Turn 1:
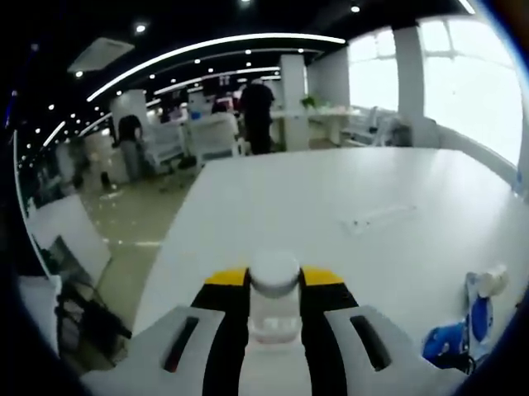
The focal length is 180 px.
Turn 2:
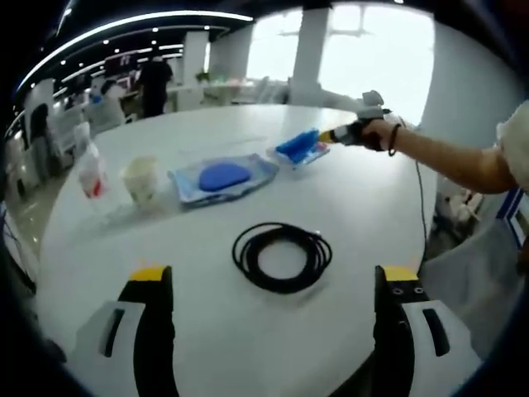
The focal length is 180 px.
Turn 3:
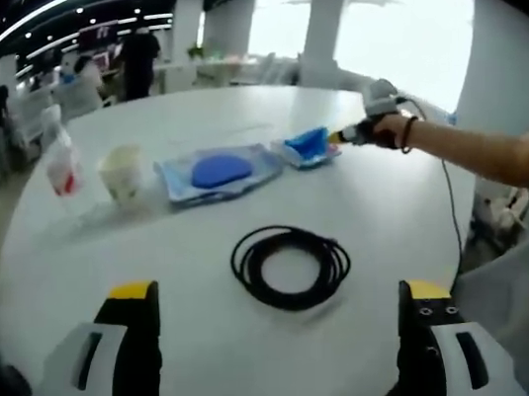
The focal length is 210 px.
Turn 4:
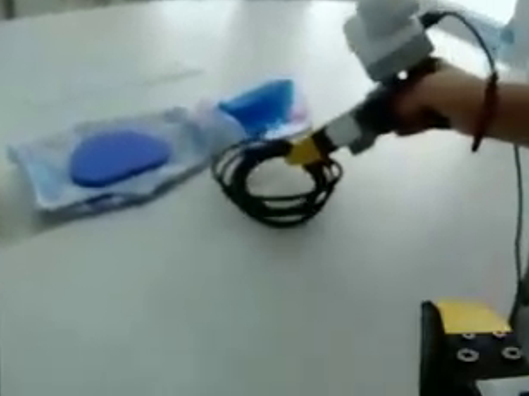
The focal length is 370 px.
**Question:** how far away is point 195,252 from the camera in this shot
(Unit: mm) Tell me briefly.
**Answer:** Around 290 millimeters.

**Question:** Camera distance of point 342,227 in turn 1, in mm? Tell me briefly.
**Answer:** Maybe 374 millimeters.

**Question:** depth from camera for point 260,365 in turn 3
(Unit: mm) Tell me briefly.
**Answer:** 139 millimeters or so.

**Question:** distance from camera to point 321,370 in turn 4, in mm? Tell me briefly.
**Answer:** Roughly 228 millimeters.

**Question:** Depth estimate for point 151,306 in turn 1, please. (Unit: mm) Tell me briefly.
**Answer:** 214 millimeters or so.

